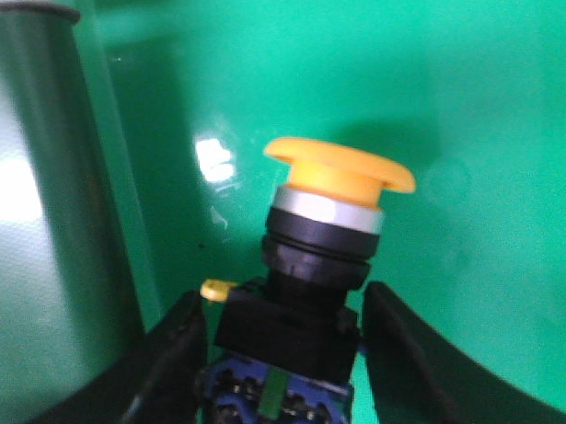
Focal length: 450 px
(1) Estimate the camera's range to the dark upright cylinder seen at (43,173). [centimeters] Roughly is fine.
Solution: 10 centimeters
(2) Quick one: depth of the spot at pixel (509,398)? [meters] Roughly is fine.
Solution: 0.07 meters
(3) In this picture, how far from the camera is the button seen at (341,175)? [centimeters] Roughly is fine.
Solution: 10 centimeters
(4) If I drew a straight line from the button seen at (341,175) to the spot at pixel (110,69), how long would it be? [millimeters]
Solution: 93 millimeters
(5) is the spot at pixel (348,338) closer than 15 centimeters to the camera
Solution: yes
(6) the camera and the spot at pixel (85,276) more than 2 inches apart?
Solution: yes
